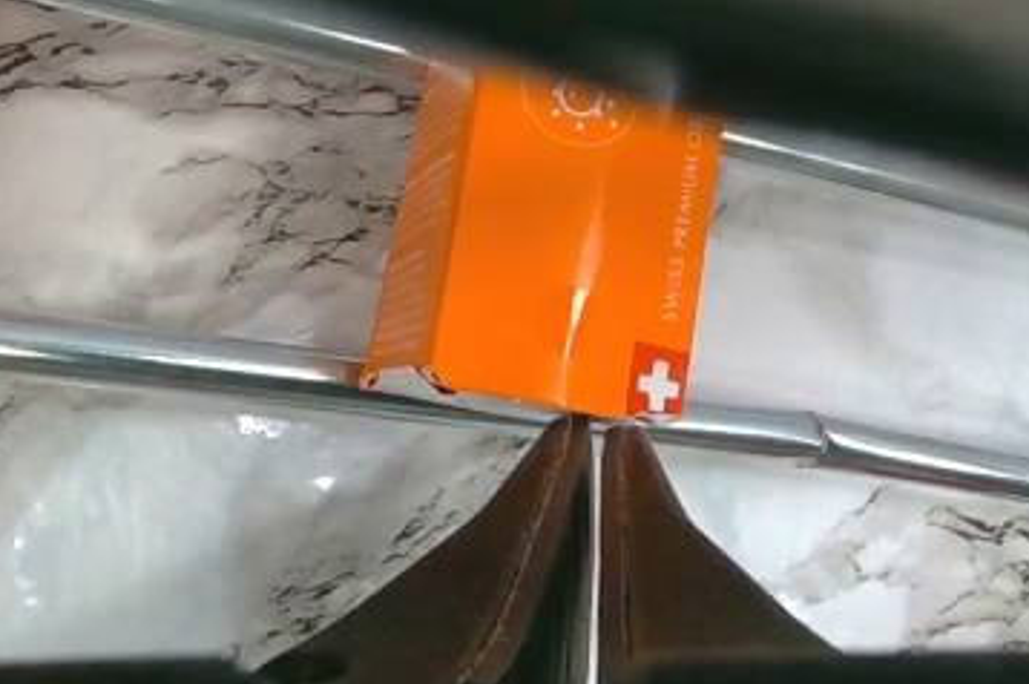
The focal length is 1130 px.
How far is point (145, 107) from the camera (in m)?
0.187
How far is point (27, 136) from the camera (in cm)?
17.9
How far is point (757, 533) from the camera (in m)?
0.223
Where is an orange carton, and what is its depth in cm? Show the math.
Position in the image: (556, 208)
Opposite edges: (523, 397), (568, 84)
Size in the image = √((568 - 523)² + (397 - 84)²) = 316 px
Physical size ≈ 4.1 cm
Distance from the camera = focal length · physical size / size in the image = 1130 · 4.1 / 316 = 14.7 cm
